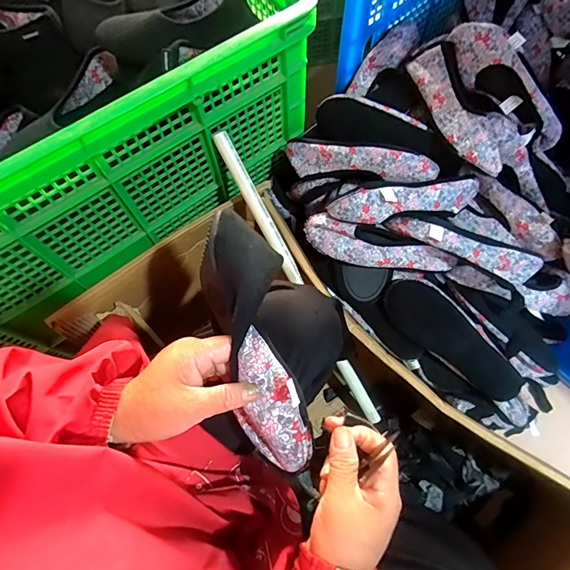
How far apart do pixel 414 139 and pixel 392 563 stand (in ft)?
2.02

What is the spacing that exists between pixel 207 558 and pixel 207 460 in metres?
0.12

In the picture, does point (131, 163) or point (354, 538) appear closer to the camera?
point (354, 538)

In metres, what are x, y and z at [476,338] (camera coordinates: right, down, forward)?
(0.315, 0.088, 0.650)

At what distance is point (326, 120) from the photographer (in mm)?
702

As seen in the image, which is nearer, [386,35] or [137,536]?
[137,536]

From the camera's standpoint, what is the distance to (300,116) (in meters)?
0.73

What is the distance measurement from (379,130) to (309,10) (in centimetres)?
22.1

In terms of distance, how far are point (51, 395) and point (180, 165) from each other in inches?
16.56

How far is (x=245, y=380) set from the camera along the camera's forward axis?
1.099ft

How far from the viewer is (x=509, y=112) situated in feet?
2.25

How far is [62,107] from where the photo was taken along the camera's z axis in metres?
0.57

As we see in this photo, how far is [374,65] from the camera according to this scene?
71.7cm

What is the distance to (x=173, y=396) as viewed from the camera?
12.23 inches

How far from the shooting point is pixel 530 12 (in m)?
0.82

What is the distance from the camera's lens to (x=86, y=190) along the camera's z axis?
21.54 inches

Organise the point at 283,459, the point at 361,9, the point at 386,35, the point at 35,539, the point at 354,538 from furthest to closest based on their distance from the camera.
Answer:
the point at 386,35
the point at 361,9
the point at 283,459
the point at 354,538
the point at 35,539

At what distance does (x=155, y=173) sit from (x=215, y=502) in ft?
1.52

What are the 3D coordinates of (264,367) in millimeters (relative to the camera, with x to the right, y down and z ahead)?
(-18, 70, 333)

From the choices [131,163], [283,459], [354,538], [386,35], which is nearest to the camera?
[354,538]

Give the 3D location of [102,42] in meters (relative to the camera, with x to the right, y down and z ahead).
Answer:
(-0.258, -0.343, 0.557)

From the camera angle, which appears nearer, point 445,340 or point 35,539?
point 35,539

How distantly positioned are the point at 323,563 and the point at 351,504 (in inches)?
1.72
